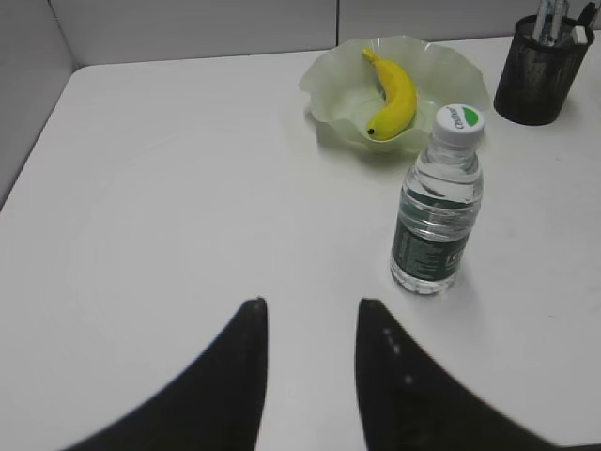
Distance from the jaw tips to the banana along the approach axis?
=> The along-axis distance from the fingertips to the banana works out to 0.421 m.
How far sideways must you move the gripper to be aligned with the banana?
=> The side offset from the fingertips to the banana works out to 0.103 m right.
